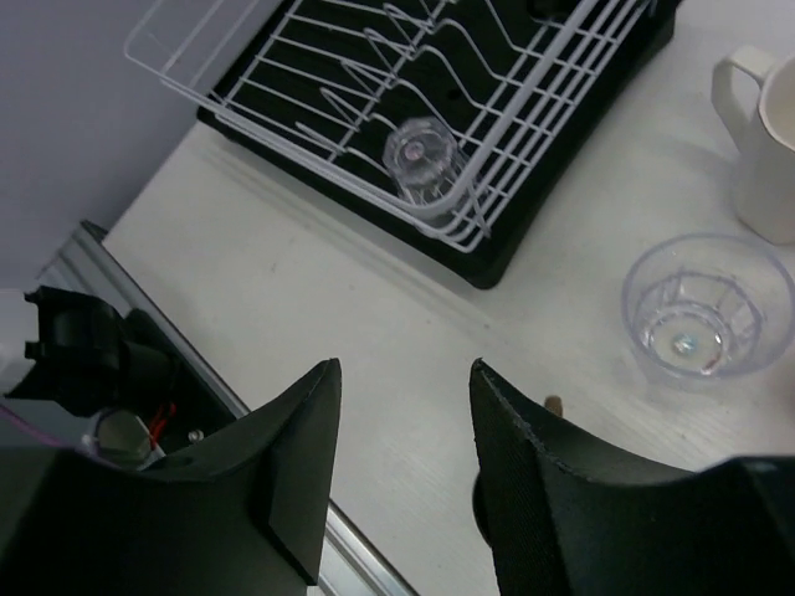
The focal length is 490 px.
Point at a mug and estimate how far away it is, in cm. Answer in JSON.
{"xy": [763, 137], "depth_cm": 26.0}
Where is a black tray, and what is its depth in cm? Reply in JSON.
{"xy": [485, 266], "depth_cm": 35.7}
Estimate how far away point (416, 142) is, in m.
0.317
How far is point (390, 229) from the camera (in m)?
0.400
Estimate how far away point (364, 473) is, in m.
0.385
